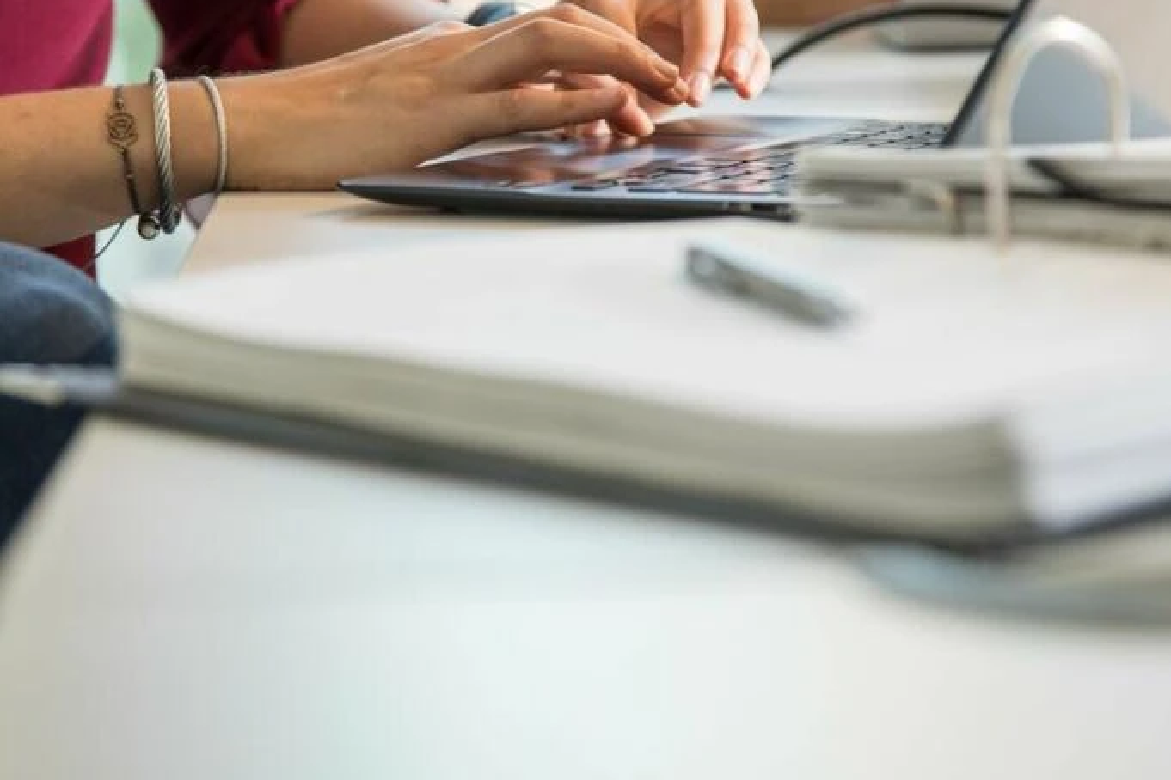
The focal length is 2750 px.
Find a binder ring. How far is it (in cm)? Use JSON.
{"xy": [1011, 88], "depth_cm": 83.1}
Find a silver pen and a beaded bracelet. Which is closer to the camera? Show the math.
Silver pen: at (766, 284), depth ≈ 81.0 cm
Beaded bracelet: at (122, 143), depth ≈ 124.5 cm
Depths: 81.0 < 124.5
Closer to the camera: silver pen
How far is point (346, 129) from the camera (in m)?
1.225
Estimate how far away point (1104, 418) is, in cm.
72.8
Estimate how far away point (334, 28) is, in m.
1.711
